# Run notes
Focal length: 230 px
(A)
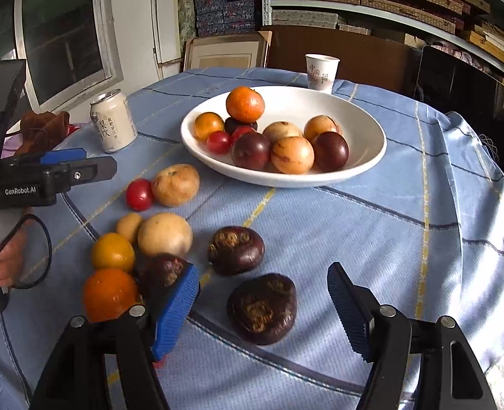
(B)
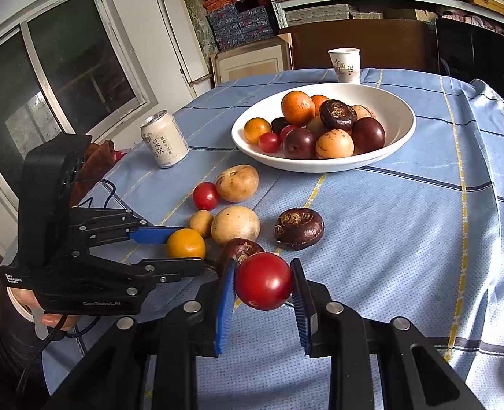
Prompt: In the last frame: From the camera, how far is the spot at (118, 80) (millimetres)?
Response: The z-distance from the camera to the spot at (118, 80) is 1131 millimetres.

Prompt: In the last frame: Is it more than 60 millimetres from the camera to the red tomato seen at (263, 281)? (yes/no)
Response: yes

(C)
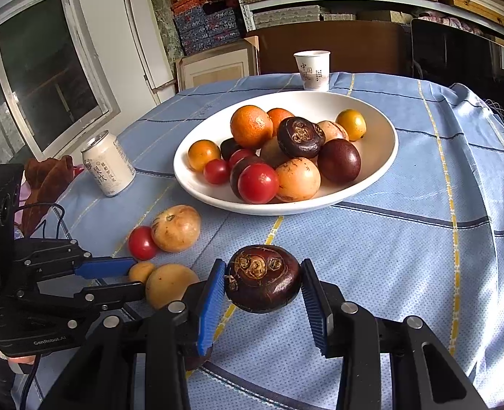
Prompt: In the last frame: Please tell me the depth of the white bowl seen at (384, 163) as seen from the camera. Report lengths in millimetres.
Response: The image puts the white bowl seen at (384, 163) at a depth of 164 millimetres.

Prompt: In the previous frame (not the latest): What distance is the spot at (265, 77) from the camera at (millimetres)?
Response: From the lens, the spot at (265, 77) is about 636 millimetres away.

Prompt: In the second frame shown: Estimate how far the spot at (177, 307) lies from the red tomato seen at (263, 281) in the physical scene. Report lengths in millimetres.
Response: The red tomato seen at (263, 281) and the spot at (177, 307) sit about 44 millimetres from each other.

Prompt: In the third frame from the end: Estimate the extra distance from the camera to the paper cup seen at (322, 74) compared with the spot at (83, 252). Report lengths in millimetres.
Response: Taking the spot at (83, 252) as the reference, the paper cup seen at (322, 74) is farther away by 217 millimetres.

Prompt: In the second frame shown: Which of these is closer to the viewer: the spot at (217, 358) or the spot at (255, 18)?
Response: Out of the spot at (217, 358) and the spot at (255, 18), closest to the camera is the spot at (217, 358).

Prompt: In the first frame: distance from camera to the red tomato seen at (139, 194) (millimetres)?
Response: The estimated depth of the red tomato seen at (139, 194) from the camera is 195 millimetres.

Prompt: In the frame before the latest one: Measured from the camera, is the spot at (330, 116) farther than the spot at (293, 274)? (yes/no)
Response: yes

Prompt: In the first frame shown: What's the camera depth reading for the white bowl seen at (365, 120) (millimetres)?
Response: Looking through the camera, the white bowl seen at (365, 120) is about 274 millimetres away.

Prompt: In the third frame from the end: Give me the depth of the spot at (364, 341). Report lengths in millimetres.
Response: The spot at (364, 341) lies at roughly 62 millimetres from the camera.

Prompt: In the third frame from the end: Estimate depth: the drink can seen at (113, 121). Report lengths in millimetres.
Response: Relative to the camera, the drink can seen at (113, 121) sits at a depth of 271 millimetres.

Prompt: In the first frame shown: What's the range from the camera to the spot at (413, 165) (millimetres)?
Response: The depth of the spot at (413, 165) is 245 millimetres.

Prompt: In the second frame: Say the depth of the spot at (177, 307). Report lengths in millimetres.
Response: The spot at (177, 307) lies at roughly 77 millimetres from the camera.

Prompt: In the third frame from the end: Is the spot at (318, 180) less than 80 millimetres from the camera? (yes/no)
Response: no

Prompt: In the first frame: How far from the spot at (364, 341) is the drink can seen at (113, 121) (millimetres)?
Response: The vector from the drink can seen at (113, 121) to the spot at (364, 341) has a length of 364 millimetres.

